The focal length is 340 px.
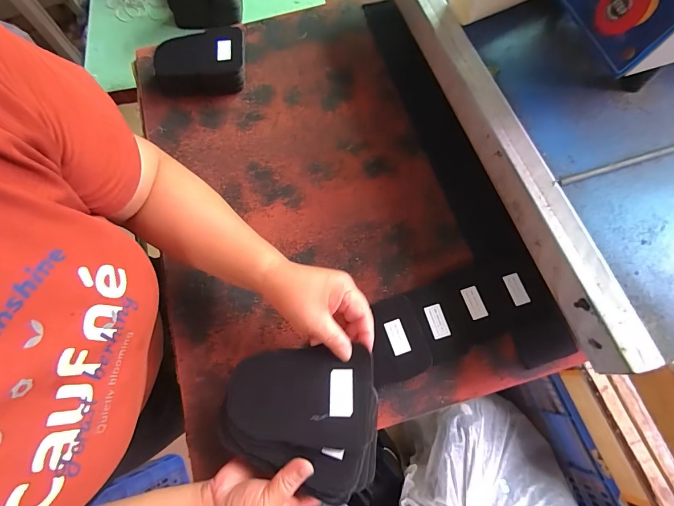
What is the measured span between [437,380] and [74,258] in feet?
1.274

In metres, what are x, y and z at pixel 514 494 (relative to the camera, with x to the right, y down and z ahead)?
(0.398, 0.541, 0.765)

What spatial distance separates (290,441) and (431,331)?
8.24 inches

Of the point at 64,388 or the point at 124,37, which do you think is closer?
the point at 64,388

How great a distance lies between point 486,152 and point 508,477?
77.6cm

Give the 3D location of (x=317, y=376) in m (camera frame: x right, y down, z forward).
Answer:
(-0.019, 0.126, 0.347)

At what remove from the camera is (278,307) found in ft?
1.124

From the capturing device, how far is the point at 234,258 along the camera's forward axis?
0.352 meters

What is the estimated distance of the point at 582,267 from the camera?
0.330 metres

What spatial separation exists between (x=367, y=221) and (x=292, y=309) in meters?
0.207

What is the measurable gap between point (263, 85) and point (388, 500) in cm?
97.3

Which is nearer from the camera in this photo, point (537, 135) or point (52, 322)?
point (52, 322)

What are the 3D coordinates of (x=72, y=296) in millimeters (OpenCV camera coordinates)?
(-182, 29, 234)

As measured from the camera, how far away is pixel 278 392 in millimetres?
343

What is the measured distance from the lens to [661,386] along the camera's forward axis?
74.4 cm

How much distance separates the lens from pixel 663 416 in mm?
745

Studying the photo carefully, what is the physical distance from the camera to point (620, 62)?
302 mm

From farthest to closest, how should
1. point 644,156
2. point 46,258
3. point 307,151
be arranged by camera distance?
point 307,151, point 644,156, point 46,258

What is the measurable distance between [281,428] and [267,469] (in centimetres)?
4.0

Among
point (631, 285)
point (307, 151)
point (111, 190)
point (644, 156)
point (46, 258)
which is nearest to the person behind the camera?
point (46, 258)

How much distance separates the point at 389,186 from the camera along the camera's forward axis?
0.519 m

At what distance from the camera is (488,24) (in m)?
0.442

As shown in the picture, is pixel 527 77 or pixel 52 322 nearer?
pixel 52 322
